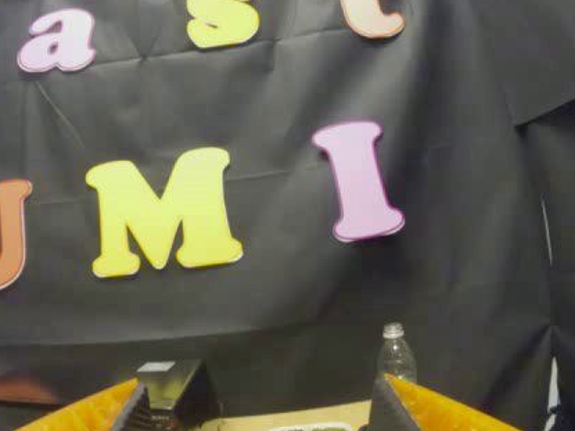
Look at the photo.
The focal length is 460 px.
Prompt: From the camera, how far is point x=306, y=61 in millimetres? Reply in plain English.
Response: 1086mm from the camera.

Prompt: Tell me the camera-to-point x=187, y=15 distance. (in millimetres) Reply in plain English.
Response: 1102mm from the camera.

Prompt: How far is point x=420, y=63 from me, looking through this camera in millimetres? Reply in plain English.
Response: The camera is 1067mm from point x=420, y=63.

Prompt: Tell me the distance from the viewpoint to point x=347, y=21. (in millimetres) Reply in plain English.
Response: The depth is 1111mm.

